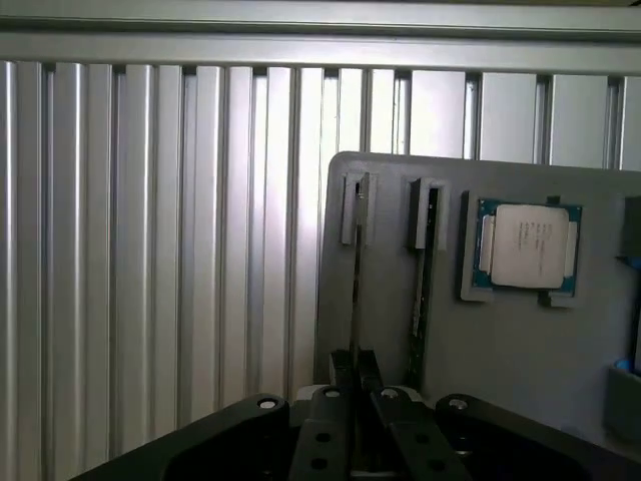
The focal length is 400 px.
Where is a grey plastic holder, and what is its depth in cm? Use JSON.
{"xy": [511, 351], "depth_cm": 21.5}
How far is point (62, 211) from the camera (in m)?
0.22
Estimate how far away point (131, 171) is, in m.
0.22
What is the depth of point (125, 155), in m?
0.22
